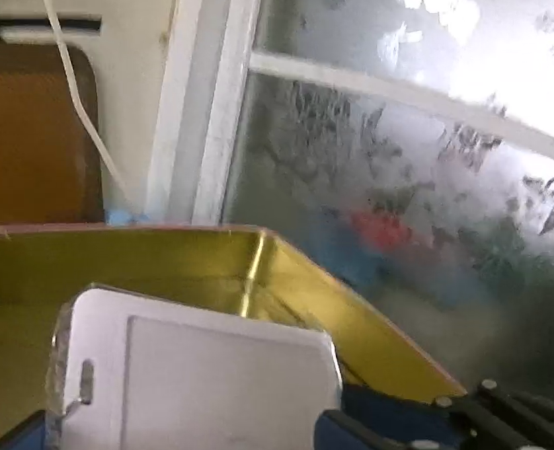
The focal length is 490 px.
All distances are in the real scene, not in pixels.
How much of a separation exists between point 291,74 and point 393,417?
44.1cm

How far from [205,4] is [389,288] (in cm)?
38.4

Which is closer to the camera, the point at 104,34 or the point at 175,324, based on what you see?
the point at 175,324

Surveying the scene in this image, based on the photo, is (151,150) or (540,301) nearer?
(540,301)

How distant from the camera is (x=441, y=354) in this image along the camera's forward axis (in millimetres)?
484

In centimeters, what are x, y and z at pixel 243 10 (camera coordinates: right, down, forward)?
(-3.1, -25.8, 55.3)

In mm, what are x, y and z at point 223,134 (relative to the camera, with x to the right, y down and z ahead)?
(-63, -112, 598)

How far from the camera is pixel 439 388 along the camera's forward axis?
301 mm

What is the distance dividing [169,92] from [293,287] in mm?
291

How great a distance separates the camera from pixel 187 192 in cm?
62.4

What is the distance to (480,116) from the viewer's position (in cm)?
43.0

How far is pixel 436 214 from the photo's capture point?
0.47m

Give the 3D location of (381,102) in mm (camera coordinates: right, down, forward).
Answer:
(109, -126, 488)

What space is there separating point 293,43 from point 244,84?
0.08 meters

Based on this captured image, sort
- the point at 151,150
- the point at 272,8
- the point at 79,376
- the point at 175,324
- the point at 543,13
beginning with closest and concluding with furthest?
the point at 79,376, the point at 175,324, the point at 543,13, the point at 272,8, the point at 151,150

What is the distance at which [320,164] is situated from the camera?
0.54 m

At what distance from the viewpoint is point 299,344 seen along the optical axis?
0.18 metres

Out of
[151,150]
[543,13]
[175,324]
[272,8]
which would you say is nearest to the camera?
[175,324]

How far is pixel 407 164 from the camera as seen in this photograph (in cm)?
48.1

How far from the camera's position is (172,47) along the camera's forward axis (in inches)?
22.24

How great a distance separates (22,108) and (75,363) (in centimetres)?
36.7

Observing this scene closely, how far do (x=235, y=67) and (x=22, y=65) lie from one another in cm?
25.3
